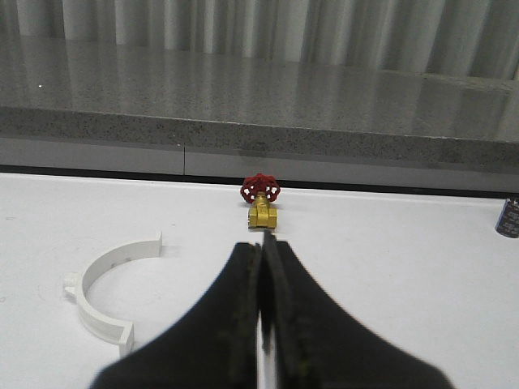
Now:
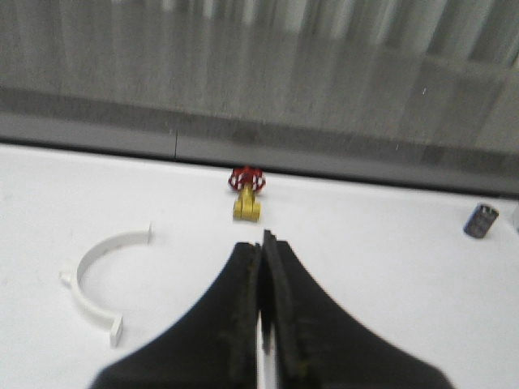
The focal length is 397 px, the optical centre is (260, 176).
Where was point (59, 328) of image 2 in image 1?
[63, 342]
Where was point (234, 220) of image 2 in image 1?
[250, 229]
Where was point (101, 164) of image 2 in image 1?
[108, 183]
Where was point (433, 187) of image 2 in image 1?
[455, 189]
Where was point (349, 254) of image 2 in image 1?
[378, 256]
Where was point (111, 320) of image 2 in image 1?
[121, 329]
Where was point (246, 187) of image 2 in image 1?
[260, 196]
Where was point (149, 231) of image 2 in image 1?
[160, 242]
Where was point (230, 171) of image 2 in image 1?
[242, 183]
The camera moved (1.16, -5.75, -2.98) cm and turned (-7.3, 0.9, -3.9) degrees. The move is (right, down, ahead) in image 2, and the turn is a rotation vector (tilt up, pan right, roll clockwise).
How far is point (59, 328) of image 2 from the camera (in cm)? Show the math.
Same point in image 1: (63, 342)
Lens distortion: small
Corrected for the turn = (63, 342) rotated by (7.3, -0.9, 3.9) degrees = (55, 273)
Shift in y = 273 − 328 = -55 px
Pixels from centre = 273 − 176 = 97 px
Depth = (focal length × move down − pixels from centre × move ahead) / shift = (397 × (-5.75) − 97 × (-2.98)) / (-55) = (-2282.75 − (-289.06)) / (-55) = -1993.69 / (-55) = 36.2 cm
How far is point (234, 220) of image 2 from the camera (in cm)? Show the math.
Same point in image 1: (250, 229)
Lens distortion: small
Corrected for the turn = (250, 229) rotated by (7.3, -0.9, 3.9) degrees = (242, 177)
Shift in y = 177 − 220 = -43 px
Pixels from centre = 177 − 176 = 1 px
Depth = (focal length × move down − pixels from centre × move ahead) / shift = (397 × (-5.75) − 1 × (-2.98)) / (-43) = (-2282.75 − (-2.98)) / (-43) = -2279.77 / (-43) = 53.0 cm
